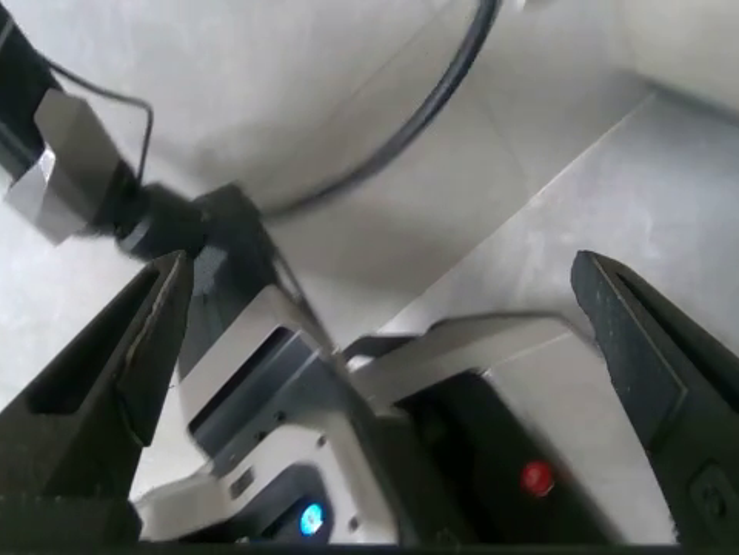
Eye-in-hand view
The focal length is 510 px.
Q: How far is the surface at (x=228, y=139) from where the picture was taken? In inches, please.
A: About 25.8 inches from the camera.
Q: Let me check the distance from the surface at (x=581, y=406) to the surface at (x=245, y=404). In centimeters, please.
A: Straight line: 30.2 centimeters.
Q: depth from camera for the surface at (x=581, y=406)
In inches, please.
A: Roughly 18.4 inches.
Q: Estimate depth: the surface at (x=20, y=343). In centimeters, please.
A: I'd estimate 67.7 centimeters.
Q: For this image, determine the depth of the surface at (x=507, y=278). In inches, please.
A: It's 33.1 inches away.
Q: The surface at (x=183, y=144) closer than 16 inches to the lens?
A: no
